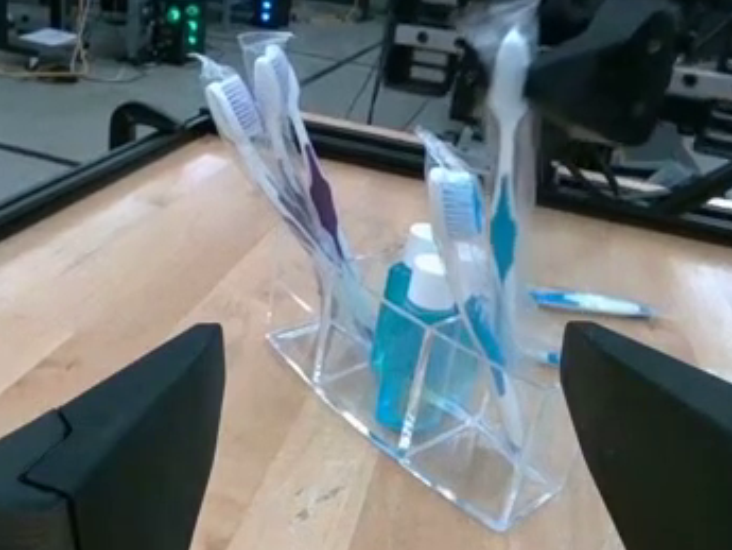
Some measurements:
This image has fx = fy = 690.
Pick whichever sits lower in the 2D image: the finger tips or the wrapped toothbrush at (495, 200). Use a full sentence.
In the 2D image, the finger tips appear lower than the wrapped toothbrush at (495, 200).

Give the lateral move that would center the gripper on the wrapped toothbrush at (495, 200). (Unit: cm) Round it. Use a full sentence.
Lining my fingers up with the wrapped toothbrush at (495, 200) takes a sideways move of 5 cm to the right.

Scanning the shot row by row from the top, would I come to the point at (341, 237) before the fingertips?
Yes.

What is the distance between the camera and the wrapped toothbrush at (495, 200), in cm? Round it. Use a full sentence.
From where the picture was taken, the wrapped toothbrush at (495, 200) is about 26 cm away.

